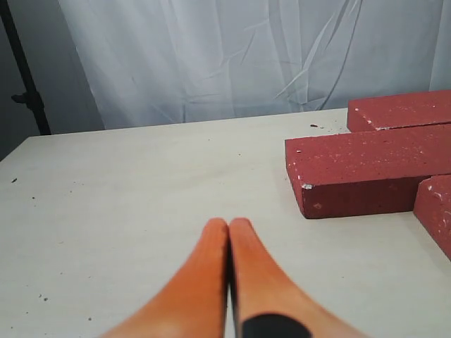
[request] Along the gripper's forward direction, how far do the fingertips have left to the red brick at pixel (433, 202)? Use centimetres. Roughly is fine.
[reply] 21 centimetres
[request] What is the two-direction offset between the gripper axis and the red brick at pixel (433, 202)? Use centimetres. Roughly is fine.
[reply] Right by 21 centimetres; down by 10 centimetres
